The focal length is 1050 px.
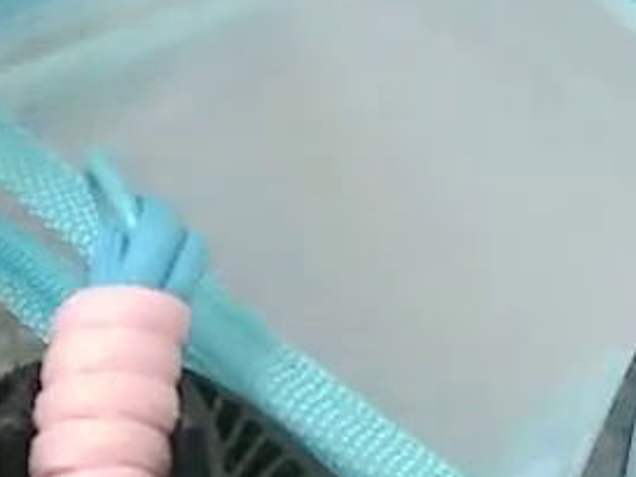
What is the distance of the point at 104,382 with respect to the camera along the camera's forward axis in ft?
0.40

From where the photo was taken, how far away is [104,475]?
115mm

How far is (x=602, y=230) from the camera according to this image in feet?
0.95

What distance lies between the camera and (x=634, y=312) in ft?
0.94

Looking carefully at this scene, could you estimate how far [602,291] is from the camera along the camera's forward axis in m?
0.28

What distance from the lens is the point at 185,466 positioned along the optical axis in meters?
0.12

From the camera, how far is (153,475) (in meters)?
0.12

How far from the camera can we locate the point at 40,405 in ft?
0.40

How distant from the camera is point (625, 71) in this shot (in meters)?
0.32
